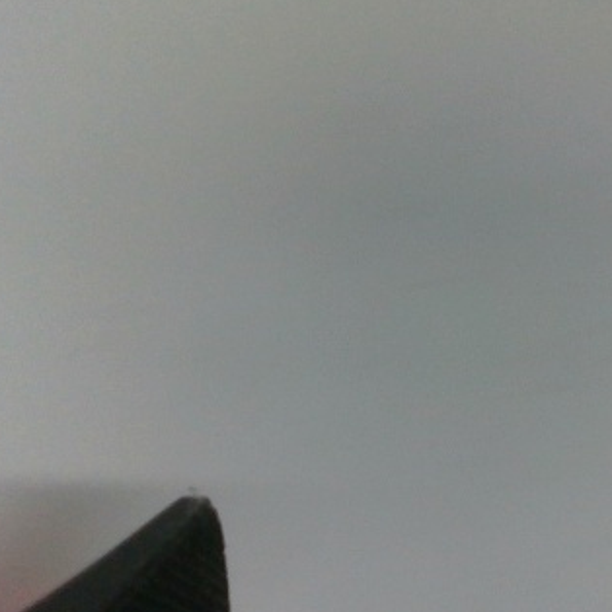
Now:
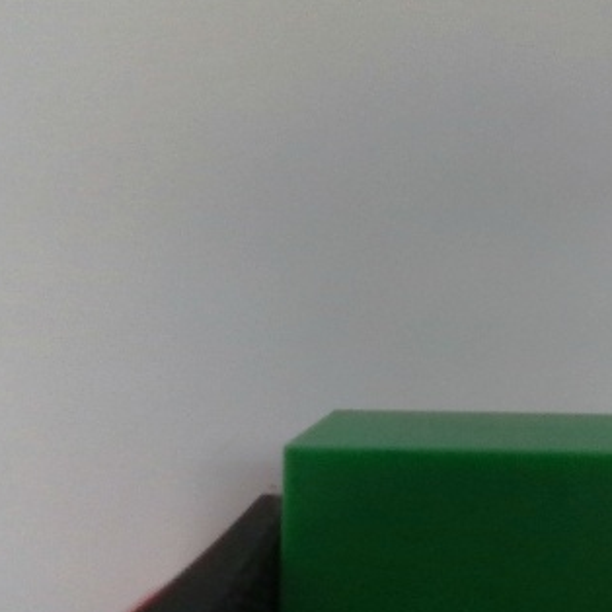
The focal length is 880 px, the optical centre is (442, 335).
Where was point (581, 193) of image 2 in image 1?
[336, 232]
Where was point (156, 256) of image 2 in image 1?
out of view
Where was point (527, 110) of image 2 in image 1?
[287, 146]
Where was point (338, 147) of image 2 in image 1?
[94, 172]
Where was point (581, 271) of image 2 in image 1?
[332, 309]
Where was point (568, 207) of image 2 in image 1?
[322, 245]
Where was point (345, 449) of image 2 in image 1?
moved
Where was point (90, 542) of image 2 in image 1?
out of view
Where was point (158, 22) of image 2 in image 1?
out of view
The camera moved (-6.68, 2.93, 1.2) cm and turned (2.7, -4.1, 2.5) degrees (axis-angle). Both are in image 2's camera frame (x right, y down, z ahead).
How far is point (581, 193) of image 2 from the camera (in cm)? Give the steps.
In image 1: (336, 232)
Lens distortion: small
With the camera's turn undone = (336, 232) rotated by (-2.7, 4.1, -2.5) degrees = (396, 278)
Disparity in x = 396 − 581 = -185 px
Pixels from centre = 396 − 442 = -46 px
Depth = (focal length × move right − pixels from centre × move ahead) / disparity = (880 × (-6.68) − (-46) × 1.2) / (-185) = (-5878.4 − (-55.2)) / (-185) = -5823.2 / (-185) = 31.5 cm
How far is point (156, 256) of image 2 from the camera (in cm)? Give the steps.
In image 1: out of view, so can't triangulate
Depth by eye ≈ 31.5 cm
